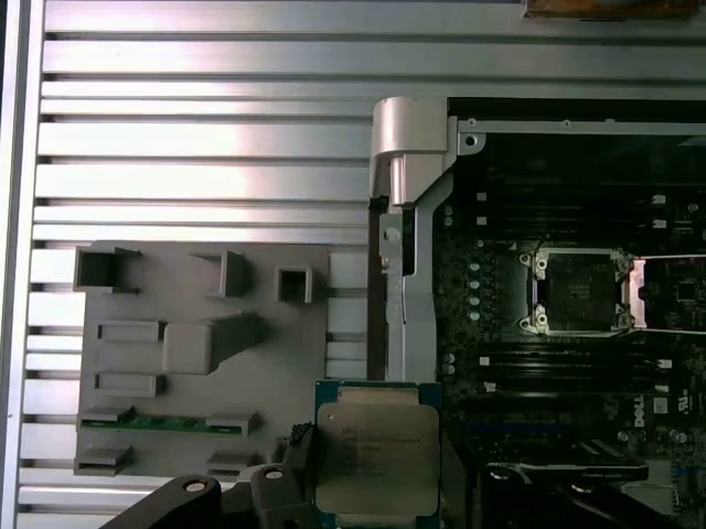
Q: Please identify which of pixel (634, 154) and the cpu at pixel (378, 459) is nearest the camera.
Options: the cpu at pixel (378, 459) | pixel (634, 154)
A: the cpu at pixel (378, 459)
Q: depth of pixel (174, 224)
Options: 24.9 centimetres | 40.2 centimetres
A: 40.2 centimetres
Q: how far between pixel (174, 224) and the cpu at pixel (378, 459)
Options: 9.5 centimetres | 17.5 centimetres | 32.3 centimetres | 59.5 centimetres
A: 32.3 centimetres
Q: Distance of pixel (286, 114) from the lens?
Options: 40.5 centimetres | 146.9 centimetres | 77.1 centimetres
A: 40.5 centimetres
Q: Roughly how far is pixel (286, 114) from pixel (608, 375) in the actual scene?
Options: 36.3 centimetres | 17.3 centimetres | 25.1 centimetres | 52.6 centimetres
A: 36.3 centimetres
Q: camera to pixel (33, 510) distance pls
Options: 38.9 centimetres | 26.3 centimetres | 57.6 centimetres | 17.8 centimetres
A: 38.9 centimetres
